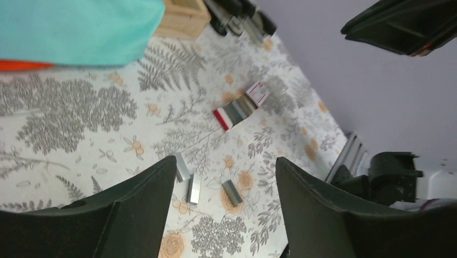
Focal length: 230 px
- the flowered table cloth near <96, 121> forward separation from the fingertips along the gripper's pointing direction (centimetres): 8.9
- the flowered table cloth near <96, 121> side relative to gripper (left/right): left
